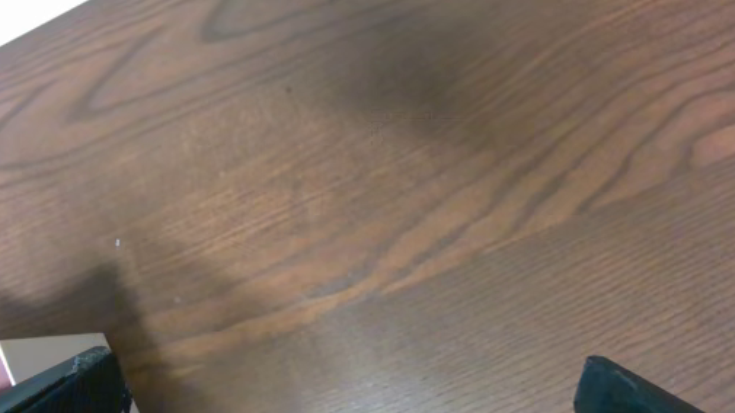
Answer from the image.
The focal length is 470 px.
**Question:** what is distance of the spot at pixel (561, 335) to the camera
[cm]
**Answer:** 30.8 centimetres or so.

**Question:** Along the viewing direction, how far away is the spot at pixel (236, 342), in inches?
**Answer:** About 13.3 inches.

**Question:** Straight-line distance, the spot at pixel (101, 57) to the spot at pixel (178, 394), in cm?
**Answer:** ~29.7 centimetres

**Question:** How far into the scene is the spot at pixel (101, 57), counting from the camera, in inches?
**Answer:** About 16.1 inches.

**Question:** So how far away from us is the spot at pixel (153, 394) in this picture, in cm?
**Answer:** About 33.9 centimetres.

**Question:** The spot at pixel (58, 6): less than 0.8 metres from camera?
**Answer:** Yes.

